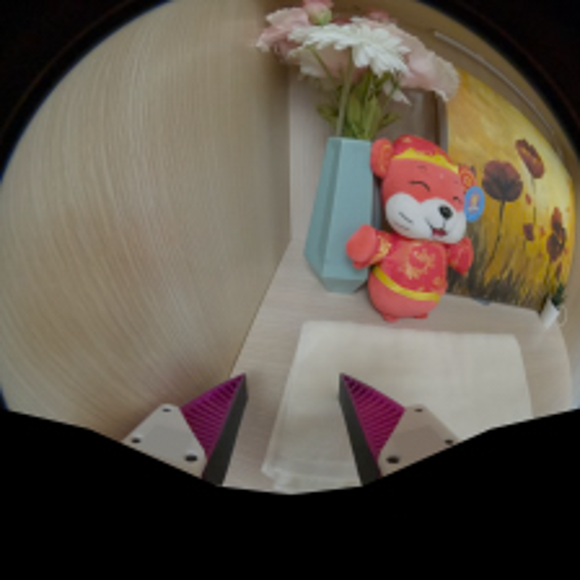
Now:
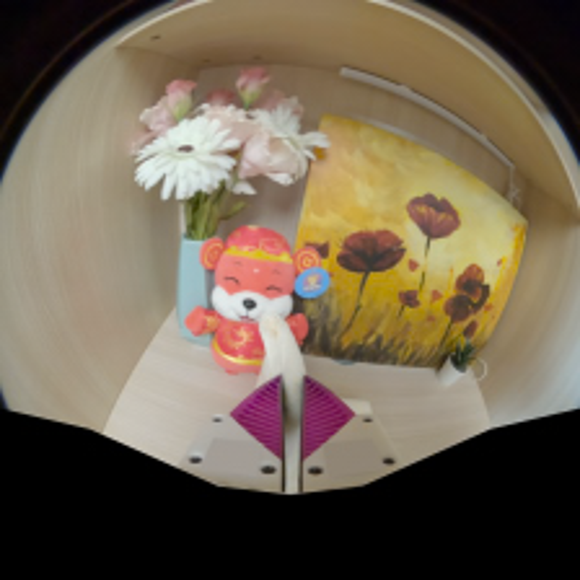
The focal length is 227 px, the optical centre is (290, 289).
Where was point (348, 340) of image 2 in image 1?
[490, 275]
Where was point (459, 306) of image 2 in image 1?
[553, 246]
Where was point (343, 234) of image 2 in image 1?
[483, 160]
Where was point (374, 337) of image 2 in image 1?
[507, 272]
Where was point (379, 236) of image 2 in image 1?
[506, 168]
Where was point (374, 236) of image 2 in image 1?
[503, 167]
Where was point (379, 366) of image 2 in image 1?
[506, 307]
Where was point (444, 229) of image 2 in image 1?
[538, 170]
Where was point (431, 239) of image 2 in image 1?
[533, 178]
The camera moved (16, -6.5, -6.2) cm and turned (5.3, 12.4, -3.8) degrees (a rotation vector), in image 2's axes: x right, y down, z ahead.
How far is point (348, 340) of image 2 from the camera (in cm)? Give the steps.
Match in image 1: (490, 275)
Lens distortion: too large to triangulate
Depth by eye: about 38.3 cm
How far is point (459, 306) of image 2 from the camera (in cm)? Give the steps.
Match in image 1: (553, 246)
Lens distortion: too large to triangulate
Depth by eye: about 34.2 cm
